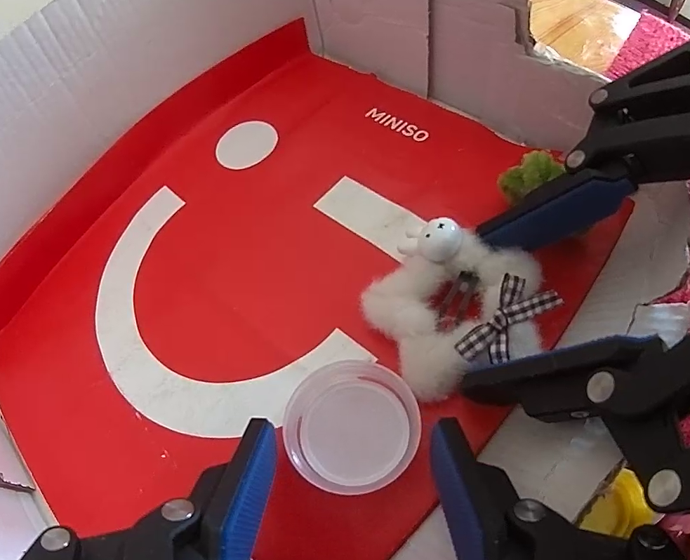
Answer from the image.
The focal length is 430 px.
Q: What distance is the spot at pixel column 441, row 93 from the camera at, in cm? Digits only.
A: 20.5
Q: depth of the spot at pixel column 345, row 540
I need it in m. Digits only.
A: 0.111
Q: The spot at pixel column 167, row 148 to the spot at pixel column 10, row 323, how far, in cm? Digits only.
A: 12.1
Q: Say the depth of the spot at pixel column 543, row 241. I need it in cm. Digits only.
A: 13.2
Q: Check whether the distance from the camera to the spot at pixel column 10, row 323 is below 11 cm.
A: nope
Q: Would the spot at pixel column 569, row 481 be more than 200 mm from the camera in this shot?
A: nope
